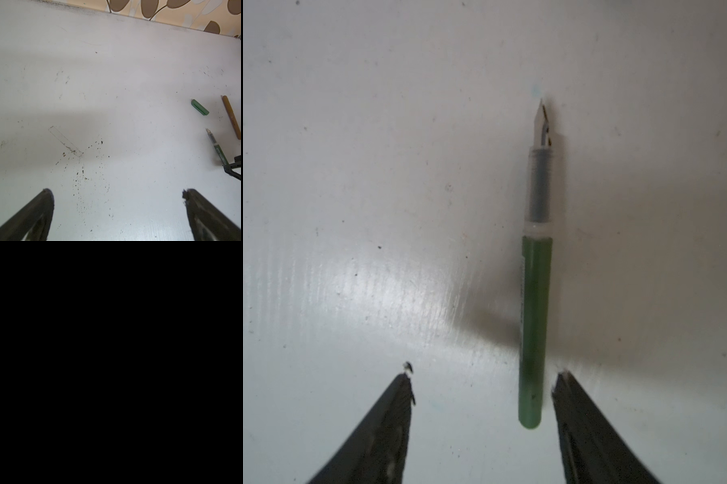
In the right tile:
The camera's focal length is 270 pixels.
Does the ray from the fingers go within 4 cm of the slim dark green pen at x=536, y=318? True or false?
true
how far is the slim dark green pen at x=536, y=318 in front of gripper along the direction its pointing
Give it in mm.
about 23 mm
